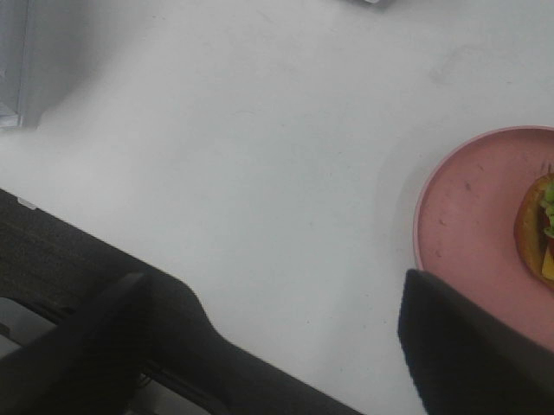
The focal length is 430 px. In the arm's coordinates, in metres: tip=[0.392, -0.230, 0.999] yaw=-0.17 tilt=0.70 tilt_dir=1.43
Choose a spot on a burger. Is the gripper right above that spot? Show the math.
Burger: pixel (538, 228)
Where the gripper would land: (276, 327)
Error right in the picture ≈ 0.203 m
Error up in the picture ≈ 0.071 m
Picture right, in the arm's axes = (cos(yaw), sin(yaw)) = (cos(-0.17), sin(-0.17)) = (0.986, -0.169)
Picture up, in the arm's axes = (-sin(yaw), cos(yaw)) = (0.169, 0.986)
Move = error right × picture right + error up × picture up = 0.203 × (0.986, -0.169) + 0.071 × (0.169, 0.986) = (0.212, 0.036) m
Target = tip + move = (0.392, -0.230) + (0.212, 0.036) = (0.604, -0.194) m
Length of the move = √(0.212² + 0.036²) = 0.215 m
Lined up (within 0.02 m)? 0.215 ≥ 0.02, so no
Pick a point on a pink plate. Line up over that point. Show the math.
Pink plate: pixel (472, 217)
Where the gripper would land: (276, 327)
Error right in the picture ≈ 0.165 m
Error up in the picture ≈ 0.088 m
Picture right, in the arm's axes = (cos(yaw), sin(yaw)) = (cos(-0.17), sin(-0.17)) = (0.986, -0.169)
Picture up, in the arm's axes = (-sin(yaw), cos(yaw)) = (0.169, 0.986)
Move = error right × picture right + error up × picture up = 0.165 × (0.986, -0.169) + 0.088 × (0.169, 0.986) = (0.178, 0.059) m
Target = tip + move = (0.392, -0.230) + (0.178, 0.059) = (0.570, -0.171) m
Length of the move = √(0.178² + 0.059²) = 0.188 m
Already lined up (within 0.02 m)? 0.188 ≥ 0.02, so no
